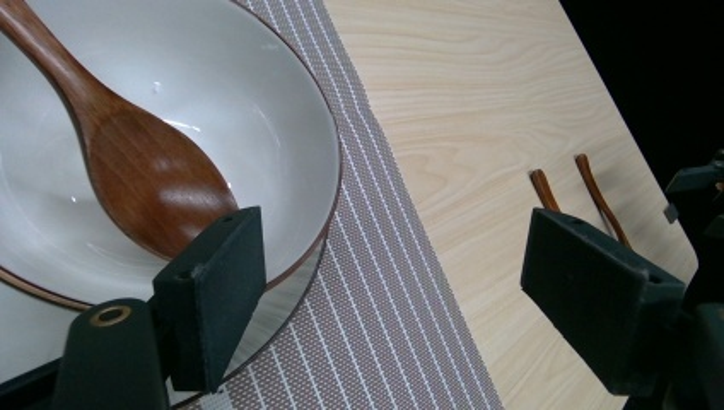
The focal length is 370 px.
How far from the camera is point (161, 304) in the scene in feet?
0.211

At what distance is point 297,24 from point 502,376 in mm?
281

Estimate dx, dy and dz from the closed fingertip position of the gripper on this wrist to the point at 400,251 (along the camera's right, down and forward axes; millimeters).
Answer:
(15, 23, 126)

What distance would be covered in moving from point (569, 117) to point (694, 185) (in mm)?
152

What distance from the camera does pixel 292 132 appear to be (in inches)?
6.05

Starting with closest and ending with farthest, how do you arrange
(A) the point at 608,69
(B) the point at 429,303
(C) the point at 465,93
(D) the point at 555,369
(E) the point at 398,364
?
(E) the point at 398,364
(B) the point at 429,303
(D) the point at 555,369
(C) the point at 465,93
(A) the point at 608,69

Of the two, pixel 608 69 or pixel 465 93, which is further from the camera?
pixel 608 69

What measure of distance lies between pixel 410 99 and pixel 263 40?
17.5 cm

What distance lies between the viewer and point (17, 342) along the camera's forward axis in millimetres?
127

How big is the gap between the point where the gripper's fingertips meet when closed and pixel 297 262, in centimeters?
3.0

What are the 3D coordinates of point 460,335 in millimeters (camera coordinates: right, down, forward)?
(64, 86, 243)

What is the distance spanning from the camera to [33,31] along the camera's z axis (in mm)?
99

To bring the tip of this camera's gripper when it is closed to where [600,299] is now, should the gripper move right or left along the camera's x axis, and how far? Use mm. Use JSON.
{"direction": "right", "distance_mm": 39}

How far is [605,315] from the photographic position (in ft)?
0.244

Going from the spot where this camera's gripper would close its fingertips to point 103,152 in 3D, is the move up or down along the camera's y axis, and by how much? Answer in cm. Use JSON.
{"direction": "up", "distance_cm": 2.4}

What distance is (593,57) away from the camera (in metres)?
0.645

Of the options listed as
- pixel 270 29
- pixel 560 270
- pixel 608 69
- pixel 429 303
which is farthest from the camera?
pixel 608 69

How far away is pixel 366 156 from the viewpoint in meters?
0.251

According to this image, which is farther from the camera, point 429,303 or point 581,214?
point 581,214

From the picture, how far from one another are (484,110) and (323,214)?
0.904 ft

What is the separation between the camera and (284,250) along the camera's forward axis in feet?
0.437

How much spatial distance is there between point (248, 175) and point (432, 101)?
0.659ft

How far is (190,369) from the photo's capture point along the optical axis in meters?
0.068

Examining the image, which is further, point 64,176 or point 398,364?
point 398,364

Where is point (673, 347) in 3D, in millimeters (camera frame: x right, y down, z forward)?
(56, 25, 66)

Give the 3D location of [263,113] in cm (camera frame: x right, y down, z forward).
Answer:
(-4.2, -3.9, 15.8)

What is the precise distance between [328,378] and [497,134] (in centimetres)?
27.1
